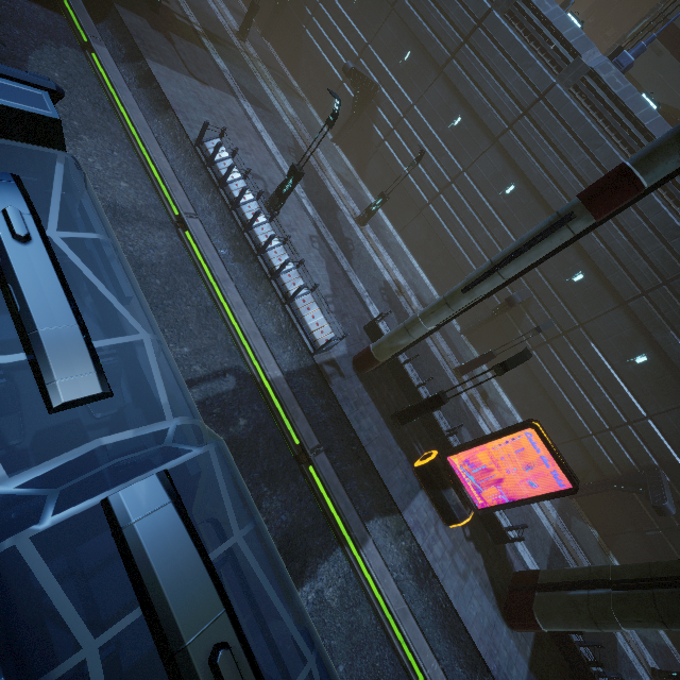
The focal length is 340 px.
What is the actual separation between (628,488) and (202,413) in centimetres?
2276

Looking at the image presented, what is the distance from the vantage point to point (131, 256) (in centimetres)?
1141

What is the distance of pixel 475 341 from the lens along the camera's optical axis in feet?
77.9

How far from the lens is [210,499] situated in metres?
9.18

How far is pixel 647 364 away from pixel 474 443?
1388 cm

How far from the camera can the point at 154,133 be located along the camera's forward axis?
15094 mm

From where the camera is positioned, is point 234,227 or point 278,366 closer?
point 278,366

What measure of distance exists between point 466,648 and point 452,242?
68.8 feet

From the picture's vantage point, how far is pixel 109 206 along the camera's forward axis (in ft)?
39.0

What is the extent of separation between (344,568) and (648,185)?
13.3m

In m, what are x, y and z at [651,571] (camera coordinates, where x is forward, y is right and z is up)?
(10.70, 9.82, -7.27)

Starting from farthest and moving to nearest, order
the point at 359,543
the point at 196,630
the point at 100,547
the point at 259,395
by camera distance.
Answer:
the point at 259,395 → the point at 359,543 → the point at 100,547 → the point at 196,630

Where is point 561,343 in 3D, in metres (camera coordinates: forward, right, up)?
(20.48, 13.35, -0.22)

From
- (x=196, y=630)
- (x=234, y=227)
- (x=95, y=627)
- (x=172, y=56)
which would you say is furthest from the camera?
(x=172, y=56)

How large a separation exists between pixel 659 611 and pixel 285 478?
36.9ft

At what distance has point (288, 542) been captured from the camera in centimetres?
992

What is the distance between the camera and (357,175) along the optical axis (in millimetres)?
26500

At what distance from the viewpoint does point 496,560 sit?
13734 mm

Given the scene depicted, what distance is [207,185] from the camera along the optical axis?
48.1 ft

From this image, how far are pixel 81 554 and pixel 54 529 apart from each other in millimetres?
878

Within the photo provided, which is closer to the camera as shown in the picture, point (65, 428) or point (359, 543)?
point (65, 428)

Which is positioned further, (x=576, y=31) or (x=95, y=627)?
(x=576, y=31)

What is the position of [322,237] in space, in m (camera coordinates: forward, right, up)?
(18.06, -0.93, 5.45)
